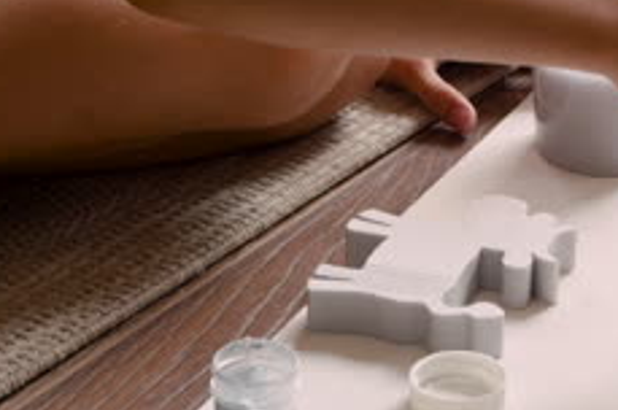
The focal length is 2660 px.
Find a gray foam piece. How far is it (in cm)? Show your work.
Position in the image: (441, 276)
Endpoints: (309, 303), (576, 249)
Apparent size = sqrt((576 - 309)^2 + (303 - 249)^2) = 272 px
Actual size ≈ 10.0 cm
Distance = focal length * actual size / apparent size = 2660 * 10.0 / 272 = 97.8 cm
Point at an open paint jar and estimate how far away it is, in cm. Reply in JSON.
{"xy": [595, 98], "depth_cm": 106.9}
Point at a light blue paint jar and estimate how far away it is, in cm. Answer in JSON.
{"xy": [255, 397], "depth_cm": 90.7}
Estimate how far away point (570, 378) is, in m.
0.944
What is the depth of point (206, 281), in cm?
103.7
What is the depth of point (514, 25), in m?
0.915
